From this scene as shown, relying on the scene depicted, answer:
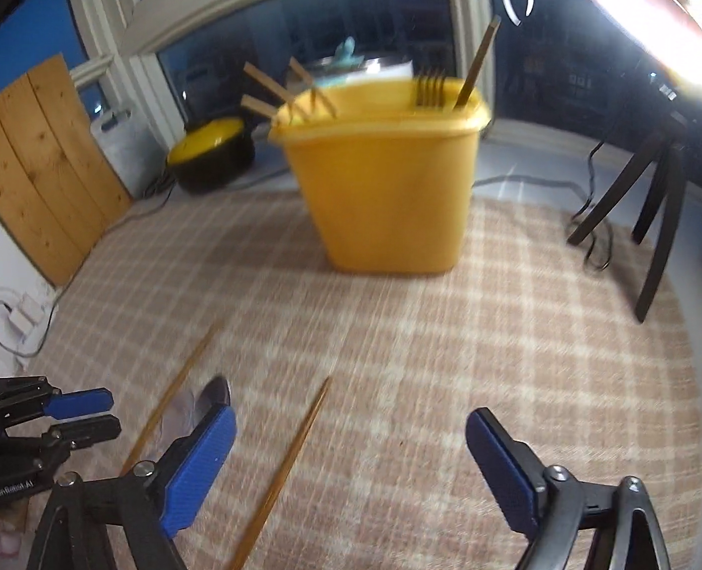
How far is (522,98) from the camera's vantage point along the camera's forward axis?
401mm

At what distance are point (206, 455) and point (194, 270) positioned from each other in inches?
11.23

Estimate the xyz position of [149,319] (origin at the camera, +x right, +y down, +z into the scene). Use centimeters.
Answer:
(-22.2, 3.2, 28.4)

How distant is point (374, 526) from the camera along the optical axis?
0.443 feet

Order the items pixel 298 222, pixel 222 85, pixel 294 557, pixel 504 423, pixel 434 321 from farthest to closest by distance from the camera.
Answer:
pixel 222 85 → pixel 298 222 → pixel 434 321 → pixel 504 423 → pixel 294 557

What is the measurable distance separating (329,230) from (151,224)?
0.39 metres

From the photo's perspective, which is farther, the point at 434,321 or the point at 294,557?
the point at 434,321

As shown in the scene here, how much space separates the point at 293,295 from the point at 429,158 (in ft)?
0.53

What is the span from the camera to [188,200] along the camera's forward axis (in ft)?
1.50

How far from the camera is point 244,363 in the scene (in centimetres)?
22.6

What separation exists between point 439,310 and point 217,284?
0.712ft

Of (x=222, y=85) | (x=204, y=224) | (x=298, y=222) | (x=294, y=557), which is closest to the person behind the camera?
(x=294, y=557)

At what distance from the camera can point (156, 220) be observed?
44.5 cm

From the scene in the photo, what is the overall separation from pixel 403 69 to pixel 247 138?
27.2 centimetres

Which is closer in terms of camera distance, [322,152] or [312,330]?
[322,152]

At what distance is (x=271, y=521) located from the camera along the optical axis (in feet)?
0.47

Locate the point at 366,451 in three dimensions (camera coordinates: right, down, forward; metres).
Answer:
(0.010, 0.102, 0.168)

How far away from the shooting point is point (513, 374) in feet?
0.60

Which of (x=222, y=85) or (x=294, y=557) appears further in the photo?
(x=222, y=85)

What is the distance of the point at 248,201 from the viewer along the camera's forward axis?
1.310ft

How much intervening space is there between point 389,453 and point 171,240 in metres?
0.39

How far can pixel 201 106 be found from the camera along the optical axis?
58.7cm

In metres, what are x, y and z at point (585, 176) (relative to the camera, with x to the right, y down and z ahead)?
(0.355, -0.178, 0.346)
